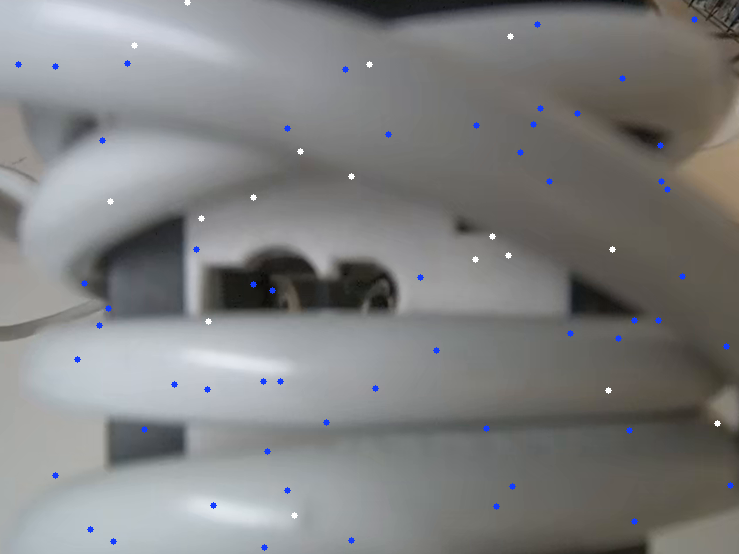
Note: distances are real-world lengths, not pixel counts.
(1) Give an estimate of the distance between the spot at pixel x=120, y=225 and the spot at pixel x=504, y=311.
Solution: Straight line: 0.037 metres.
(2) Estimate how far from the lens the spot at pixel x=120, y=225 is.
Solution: Maybe 0.057 metres.
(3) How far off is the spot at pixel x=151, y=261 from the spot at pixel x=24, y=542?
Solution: I get 0.029 metres.
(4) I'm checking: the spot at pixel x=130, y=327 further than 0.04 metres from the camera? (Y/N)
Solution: Y.
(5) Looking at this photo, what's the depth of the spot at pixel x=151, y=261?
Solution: Looks like 0.058 metres.
